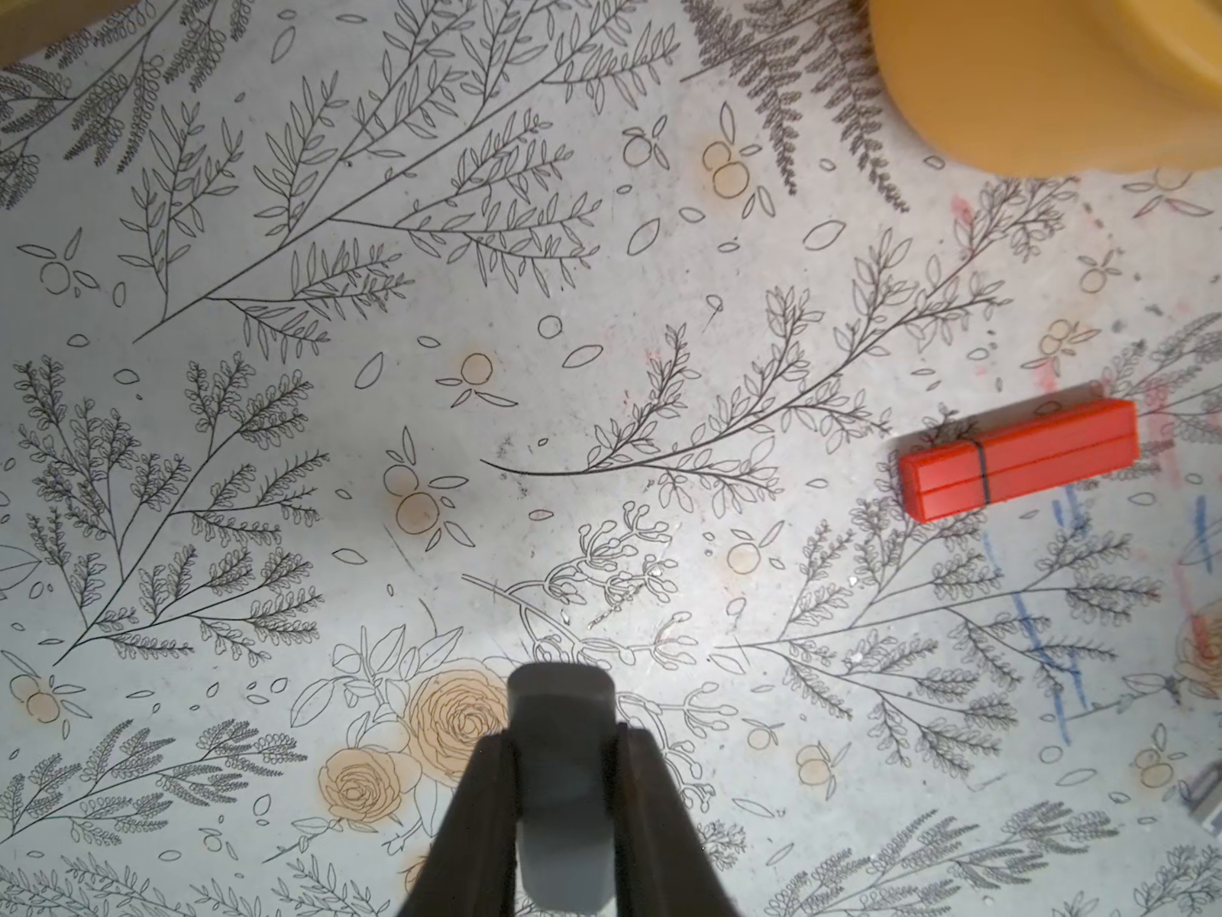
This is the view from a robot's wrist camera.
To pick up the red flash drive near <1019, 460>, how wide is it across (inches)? Approx. 0.7 in.
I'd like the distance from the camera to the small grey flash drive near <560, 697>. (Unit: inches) Approx. 3.3 in.
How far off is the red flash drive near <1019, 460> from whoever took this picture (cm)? Approx. 13.1 cm.
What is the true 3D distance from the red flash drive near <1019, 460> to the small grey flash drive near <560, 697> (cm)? Approx. 13.0 cm.
